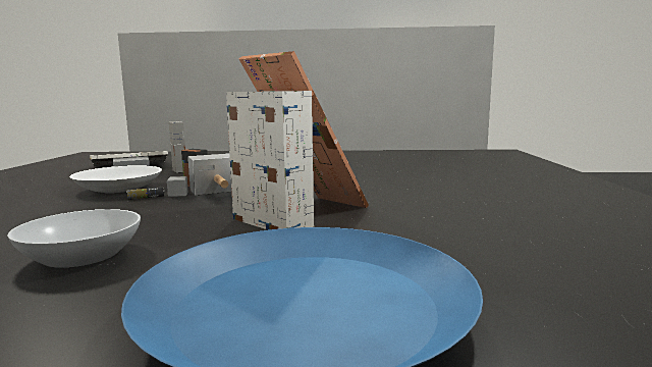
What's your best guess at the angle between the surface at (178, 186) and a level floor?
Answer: around 89°
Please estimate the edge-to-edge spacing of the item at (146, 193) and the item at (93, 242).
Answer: around 6.7 inches
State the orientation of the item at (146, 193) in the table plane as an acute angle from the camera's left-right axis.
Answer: around 24°
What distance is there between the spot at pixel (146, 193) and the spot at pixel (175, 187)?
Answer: around 1.7 inches
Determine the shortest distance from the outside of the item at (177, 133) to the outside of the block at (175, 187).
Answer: around 7.3 inches
